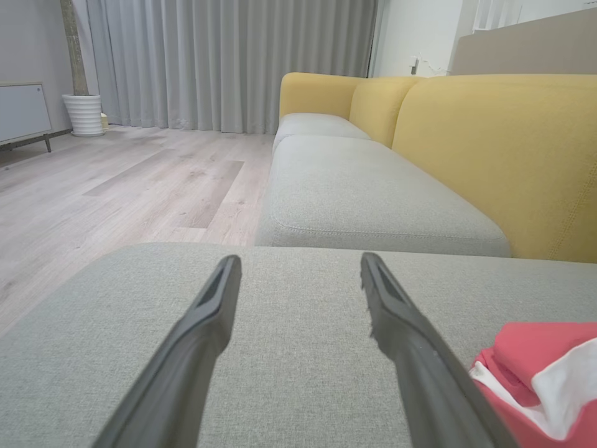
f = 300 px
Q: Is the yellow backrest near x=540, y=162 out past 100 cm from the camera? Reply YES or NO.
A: NO.
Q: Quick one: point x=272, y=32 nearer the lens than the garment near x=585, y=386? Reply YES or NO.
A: NO.
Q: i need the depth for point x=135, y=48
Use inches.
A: 131.9 in.
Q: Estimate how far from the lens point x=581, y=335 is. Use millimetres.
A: 216 mm.
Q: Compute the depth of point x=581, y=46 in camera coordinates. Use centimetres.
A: 90.0 cm.
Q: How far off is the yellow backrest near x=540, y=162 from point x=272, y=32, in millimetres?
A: 3396 mm.
